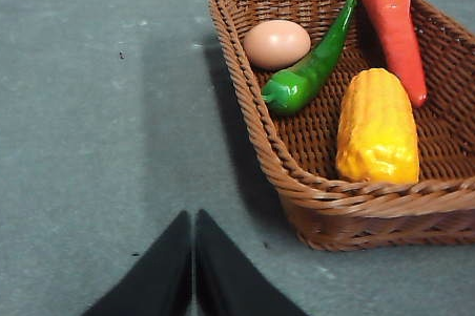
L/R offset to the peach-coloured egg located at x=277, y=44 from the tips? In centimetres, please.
7.2 right
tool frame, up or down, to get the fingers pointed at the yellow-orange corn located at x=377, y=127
down
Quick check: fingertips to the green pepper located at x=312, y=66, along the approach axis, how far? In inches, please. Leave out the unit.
10.3
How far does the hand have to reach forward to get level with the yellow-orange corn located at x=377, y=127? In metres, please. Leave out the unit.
0.149
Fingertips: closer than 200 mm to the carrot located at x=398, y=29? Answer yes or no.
No
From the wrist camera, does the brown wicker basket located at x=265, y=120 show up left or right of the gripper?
right
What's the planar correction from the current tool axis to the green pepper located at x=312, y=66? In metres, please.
0.093 right, 0.031 down
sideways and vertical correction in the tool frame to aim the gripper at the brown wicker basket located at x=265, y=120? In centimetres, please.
3.9 right, 3.0 down
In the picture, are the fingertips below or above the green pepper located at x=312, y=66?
Below
